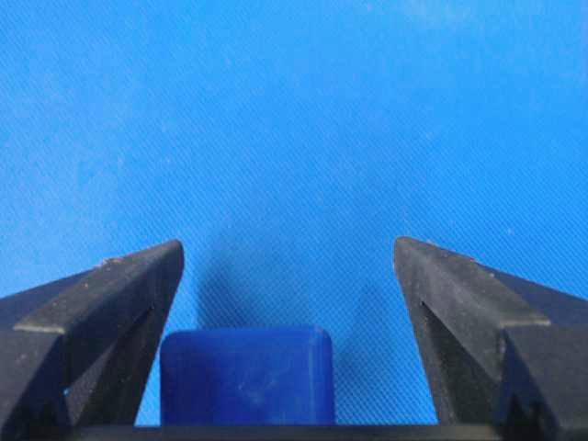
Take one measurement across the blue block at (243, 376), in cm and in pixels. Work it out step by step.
True size ≈ 3.8 cm
Edges: (160, 377), (331, 375)
Size in the image = √((331 - 160)² + (377 - 375)²) = 171 px
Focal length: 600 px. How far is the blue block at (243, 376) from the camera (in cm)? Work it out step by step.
Distance from the camera = focal length · true size / size in the image = 600 · 3.8 / 171 = 13.3 cm
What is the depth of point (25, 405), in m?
0.083
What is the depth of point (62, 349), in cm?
9.4
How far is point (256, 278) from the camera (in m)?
0.176
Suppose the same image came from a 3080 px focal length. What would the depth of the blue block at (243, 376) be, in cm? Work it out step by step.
Distance from the camera = focal length · true size / size in the image = 3080 · 3.8 / 171 = 68.4 cm
